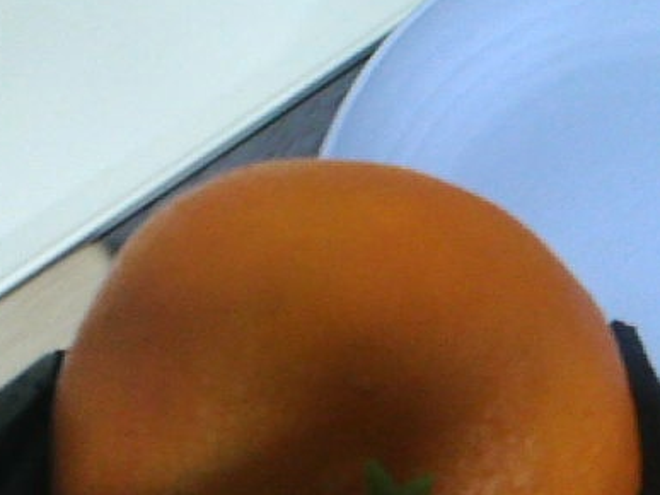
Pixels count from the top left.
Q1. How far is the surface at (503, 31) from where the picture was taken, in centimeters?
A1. 25.7

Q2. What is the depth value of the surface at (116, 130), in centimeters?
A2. 26.4

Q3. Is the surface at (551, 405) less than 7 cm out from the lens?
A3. No.

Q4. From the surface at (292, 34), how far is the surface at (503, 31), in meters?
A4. 0.068

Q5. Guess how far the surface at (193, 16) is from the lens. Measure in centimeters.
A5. 27.6

